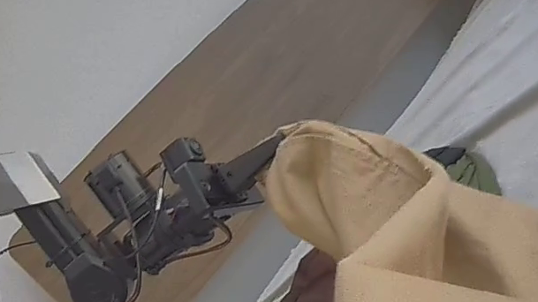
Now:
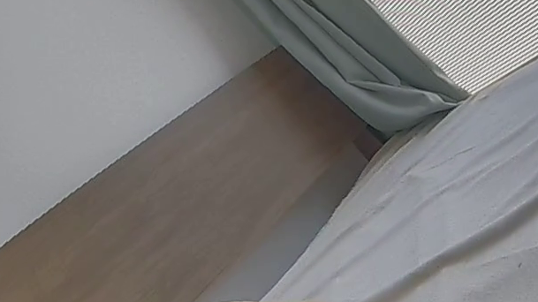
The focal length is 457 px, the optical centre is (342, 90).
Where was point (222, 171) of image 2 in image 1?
[339, 10]
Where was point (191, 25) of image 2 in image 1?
out of view
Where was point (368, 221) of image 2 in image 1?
[494, 40]
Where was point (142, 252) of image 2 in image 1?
[273, 92]
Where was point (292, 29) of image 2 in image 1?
out of view
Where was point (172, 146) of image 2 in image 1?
out of view
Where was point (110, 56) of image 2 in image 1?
out of view
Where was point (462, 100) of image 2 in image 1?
out of view
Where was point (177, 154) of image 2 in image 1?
out of view
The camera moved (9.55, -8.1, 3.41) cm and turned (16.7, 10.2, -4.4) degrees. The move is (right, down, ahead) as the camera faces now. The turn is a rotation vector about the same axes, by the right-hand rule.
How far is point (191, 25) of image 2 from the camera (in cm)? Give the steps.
Match in image 1: out of view, so can't triangulate
Depth ≈ 141.8 cm
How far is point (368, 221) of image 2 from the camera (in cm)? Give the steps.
Match in image 1: (494, 40)
Lens distortion: too large to triangulate
Depth ≈ 96.3 cm
